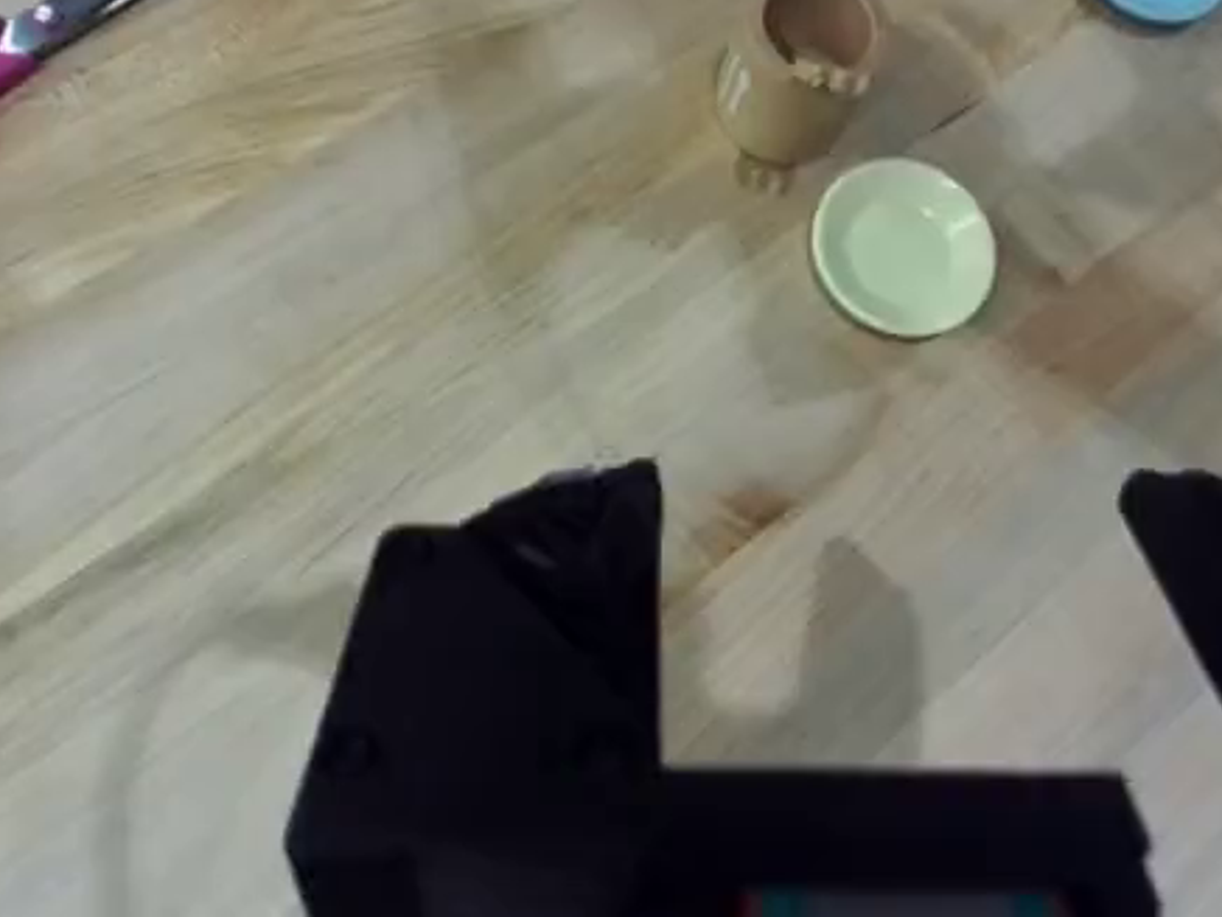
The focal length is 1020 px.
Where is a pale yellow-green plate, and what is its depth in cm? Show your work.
Pixel: (901, 231)
Opposite edges: (836, 180), (971, 315)
Size in pixels = √((971 - 836)² + (315 - 180)²) = 191 px
Physical size ≈ 7.9 cm
Distance = focal length · physical size / size in pixels = 1020 · 7.9 / 191 = 42.2 cm
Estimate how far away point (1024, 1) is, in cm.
47.8
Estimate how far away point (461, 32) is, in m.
0.429
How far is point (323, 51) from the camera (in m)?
0.416
